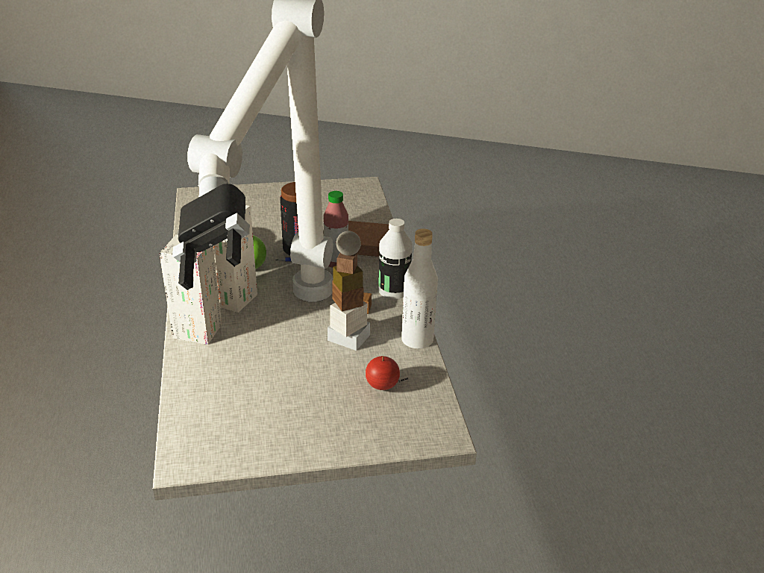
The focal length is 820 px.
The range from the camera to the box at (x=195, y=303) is 1.5 metres.
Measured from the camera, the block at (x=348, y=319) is 1.5 metres away.
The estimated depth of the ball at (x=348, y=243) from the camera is 1.4 metres.
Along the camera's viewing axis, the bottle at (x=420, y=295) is 1.4 metres out.
